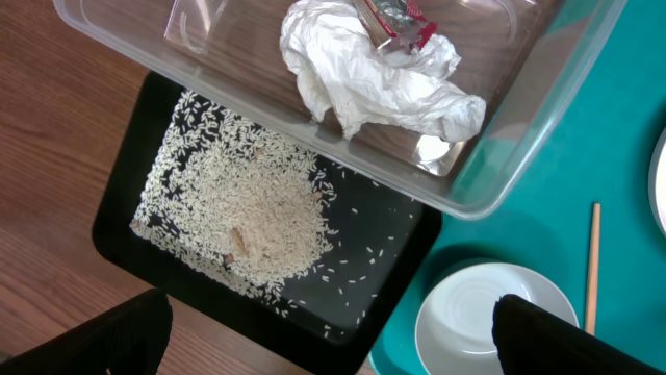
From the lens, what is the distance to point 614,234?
280 mm

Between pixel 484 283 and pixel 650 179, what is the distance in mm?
154

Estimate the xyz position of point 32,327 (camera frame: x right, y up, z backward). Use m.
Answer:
(-0.347, -0.159, -0.384)

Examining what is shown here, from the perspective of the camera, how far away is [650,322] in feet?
0.942

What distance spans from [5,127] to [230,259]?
0.276 metres

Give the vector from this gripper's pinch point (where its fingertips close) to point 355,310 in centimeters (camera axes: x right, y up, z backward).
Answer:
(2.0, -8.4, -23.1)

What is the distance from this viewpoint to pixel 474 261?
0.959 ft

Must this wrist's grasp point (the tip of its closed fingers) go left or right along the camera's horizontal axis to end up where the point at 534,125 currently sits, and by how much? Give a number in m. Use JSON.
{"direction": "right", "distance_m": 0.116}

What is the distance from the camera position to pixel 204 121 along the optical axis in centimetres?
31.6

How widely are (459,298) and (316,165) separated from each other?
6.97 inches

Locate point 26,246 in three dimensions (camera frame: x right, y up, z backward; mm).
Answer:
(-340, -64, -368)

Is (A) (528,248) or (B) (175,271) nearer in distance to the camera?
(A) (528,248)

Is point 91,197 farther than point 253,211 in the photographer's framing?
Yes

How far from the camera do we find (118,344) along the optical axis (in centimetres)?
7.2

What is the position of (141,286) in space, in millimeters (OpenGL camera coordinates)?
(-206, -104, -356)

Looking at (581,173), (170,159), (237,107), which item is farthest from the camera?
(170,159)

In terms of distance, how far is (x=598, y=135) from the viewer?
27.1 cm

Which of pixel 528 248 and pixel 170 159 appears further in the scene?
pixel 170 159

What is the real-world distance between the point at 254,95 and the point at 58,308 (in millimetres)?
329

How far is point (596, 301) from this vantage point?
0.952 ft

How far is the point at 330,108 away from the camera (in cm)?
29.2

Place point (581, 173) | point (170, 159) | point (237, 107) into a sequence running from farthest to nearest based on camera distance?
point (170, 159), point (581, 173), point (237, 107)

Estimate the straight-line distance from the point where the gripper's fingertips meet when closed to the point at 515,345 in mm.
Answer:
48

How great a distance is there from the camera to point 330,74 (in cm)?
24.8

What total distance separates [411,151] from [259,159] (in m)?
0.138

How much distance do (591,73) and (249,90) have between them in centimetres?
28.6

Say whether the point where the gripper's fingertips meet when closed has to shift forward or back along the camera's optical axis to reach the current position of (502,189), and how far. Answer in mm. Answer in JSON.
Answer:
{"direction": "forward", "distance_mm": 103}
